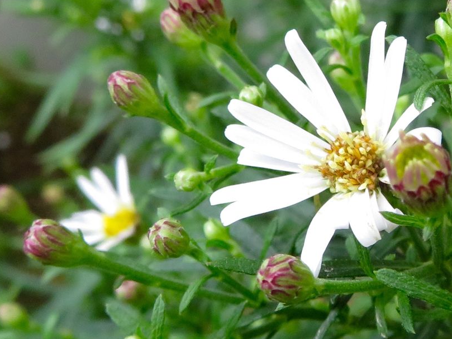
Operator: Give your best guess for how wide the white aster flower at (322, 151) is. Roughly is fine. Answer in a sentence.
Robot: I'd put it at 27 millimetres.
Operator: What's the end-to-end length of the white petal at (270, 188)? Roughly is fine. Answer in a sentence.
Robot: It measures roughly 13 millimetres.
